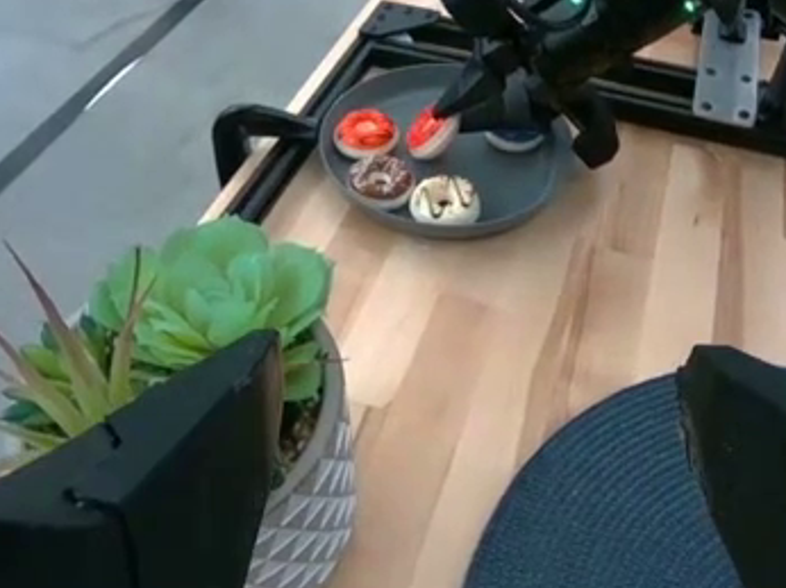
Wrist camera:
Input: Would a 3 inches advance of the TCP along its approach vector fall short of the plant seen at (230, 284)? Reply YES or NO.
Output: YES
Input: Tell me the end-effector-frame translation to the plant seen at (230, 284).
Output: 88 millimetres left, 63 millimetres down, 176 millimetres forward
